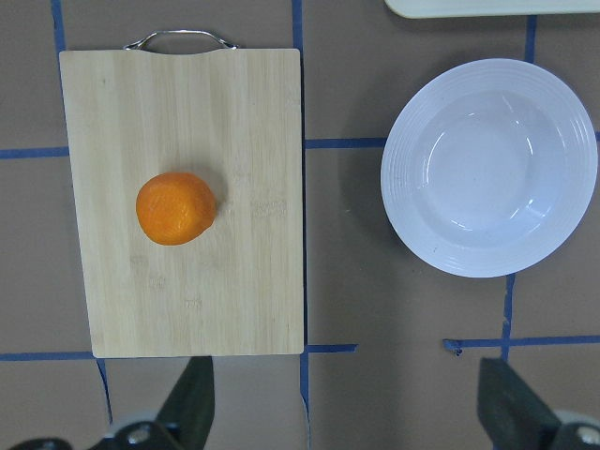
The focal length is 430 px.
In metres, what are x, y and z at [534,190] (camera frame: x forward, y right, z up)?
(0.468, 0.250, 0.039)

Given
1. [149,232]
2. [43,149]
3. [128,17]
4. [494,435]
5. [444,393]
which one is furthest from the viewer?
[444,393]

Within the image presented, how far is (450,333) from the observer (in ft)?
1.69

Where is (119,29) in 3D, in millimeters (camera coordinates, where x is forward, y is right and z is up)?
(438, -185, 199)

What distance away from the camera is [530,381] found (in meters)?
0.53

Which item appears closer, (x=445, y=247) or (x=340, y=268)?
(x=445, y=247)

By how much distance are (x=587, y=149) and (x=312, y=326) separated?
34.6 centimetres

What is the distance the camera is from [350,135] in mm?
465

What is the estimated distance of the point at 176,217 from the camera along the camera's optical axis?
40.1 centimetres

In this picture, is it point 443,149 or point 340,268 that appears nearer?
point 443,149

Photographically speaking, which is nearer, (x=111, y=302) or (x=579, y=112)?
(x=579, y=112)

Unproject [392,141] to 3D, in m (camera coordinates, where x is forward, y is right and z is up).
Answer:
(0.433, 0.089, 0.085)

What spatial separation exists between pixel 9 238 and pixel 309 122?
1.173ft

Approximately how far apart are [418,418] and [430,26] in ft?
1.48

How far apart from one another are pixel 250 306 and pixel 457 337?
24.6 centimetres

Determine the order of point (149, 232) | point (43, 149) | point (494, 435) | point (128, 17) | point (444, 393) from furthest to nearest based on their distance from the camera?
point (444, 393) > point (43, 149) > point (128, 17) > point (149, 232) > point (494, 435)

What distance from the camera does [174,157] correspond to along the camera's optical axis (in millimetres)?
458

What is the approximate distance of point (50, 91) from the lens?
1.478 ft

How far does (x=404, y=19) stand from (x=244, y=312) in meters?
0.35

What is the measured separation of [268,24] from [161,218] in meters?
0.22

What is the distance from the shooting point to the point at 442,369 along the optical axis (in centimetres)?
52.4

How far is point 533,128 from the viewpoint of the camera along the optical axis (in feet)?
1.48

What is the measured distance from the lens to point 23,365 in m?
0.52
